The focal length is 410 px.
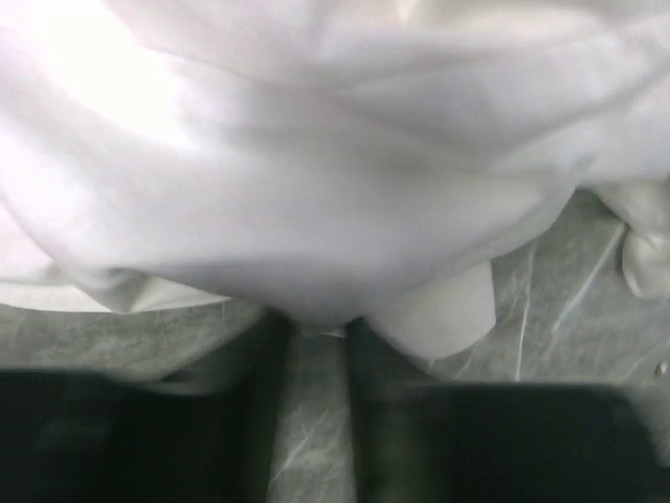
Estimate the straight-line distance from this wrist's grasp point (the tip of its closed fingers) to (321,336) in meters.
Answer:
0.021

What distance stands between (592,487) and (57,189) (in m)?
0.098

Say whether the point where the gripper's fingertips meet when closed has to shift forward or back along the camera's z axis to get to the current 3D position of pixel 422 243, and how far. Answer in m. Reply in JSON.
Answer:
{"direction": "back", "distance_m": 0.044}

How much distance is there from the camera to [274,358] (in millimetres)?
140

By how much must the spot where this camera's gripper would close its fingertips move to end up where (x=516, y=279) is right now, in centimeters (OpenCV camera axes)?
(8.5, -0.7, 2.7)

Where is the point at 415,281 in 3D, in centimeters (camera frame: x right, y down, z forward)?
(2.3, 0.8, 11.4)

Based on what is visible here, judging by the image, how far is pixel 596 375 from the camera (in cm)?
20.8

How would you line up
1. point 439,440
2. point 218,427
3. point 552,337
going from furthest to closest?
point 552,337 → point 218,427 → point 439,440

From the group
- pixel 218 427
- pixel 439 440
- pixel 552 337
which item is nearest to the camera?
pixel 439 440

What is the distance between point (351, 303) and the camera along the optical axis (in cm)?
11.7

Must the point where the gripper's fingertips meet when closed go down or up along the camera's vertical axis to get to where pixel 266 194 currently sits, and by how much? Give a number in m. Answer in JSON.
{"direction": "up", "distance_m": 0.032}

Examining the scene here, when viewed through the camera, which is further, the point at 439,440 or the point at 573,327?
the point at 573,327

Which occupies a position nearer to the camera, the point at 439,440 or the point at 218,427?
the point at 439,440

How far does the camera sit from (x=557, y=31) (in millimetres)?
75

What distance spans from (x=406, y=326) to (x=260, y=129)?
0.104 metres

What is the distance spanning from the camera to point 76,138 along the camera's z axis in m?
0.084

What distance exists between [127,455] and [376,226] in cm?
7.1

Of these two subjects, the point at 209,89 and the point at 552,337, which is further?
the point at 552,337

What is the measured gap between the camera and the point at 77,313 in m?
0.140

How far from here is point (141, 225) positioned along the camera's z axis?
0.291 feet

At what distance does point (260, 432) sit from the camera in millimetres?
119

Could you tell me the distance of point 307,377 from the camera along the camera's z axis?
0.169 m

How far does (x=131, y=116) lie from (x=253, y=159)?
0.089ft

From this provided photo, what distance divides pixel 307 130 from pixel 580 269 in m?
0.152

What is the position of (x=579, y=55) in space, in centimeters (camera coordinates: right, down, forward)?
(4.7, -3.8, 7.7)

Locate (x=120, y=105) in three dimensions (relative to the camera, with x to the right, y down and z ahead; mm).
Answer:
(-45, -31, 86)

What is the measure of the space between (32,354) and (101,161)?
95 millimetres
